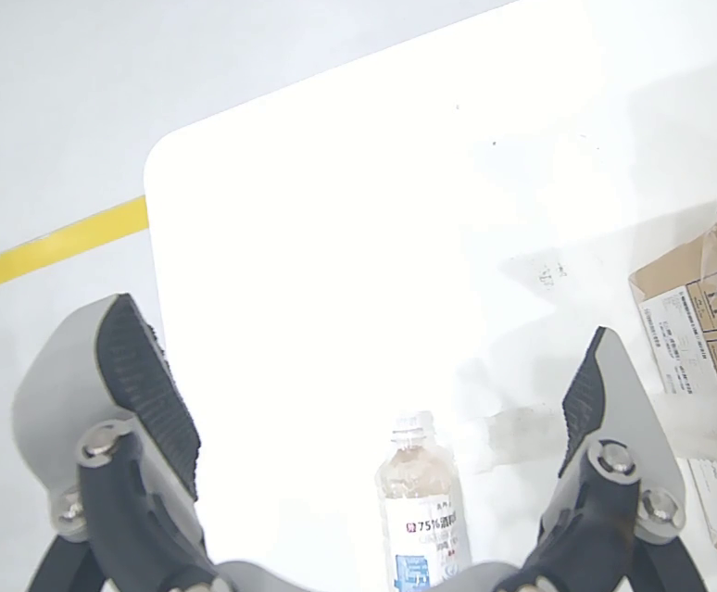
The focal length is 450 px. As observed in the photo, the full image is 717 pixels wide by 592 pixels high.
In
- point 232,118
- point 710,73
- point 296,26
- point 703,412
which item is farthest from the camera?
point 296,26

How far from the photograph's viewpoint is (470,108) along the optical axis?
0.440 meters

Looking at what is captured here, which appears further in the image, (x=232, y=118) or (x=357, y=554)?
(x=232, y=118)

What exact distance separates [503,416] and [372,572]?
0.192 m

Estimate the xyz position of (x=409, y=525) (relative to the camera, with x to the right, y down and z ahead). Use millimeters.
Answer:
(40, 180, 337)

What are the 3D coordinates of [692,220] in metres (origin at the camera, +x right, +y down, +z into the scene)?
(0.294, -0.066, 0.375)

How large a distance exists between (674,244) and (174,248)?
1.648ft

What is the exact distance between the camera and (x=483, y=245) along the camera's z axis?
1.376ft

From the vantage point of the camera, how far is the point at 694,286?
26.0 centimetres

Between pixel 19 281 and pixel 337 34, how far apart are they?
118.6 centimetres

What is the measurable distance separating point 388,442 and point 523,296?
0.183m

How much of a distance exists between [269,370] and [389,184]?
22.6 centimetres

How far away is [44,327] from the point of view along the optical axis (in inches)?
50.75

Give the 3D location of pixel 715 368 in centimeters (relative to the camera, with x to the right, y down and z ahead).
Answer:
(21.9, 4.4, 25.7)

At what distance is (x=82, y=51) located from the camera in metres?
1.391

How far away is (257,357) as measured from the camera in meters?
0.462

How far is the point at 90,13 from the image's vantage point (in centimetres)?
140.5

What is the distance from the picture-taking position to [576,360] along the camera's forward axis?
385mm

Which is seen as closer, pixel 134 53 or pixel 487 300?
pixel 487 300

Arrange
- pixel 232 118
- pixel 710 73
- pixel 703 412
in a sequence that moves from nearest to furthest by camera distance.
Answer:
pixel 703 412, pixel 710 73, pixel 232 118

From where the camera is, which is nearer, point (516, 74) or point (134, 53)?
point (516, 74)

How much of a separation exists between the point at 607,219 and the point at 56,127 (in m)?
1.596

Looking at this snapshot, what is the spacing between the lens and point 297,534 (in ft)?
1.397
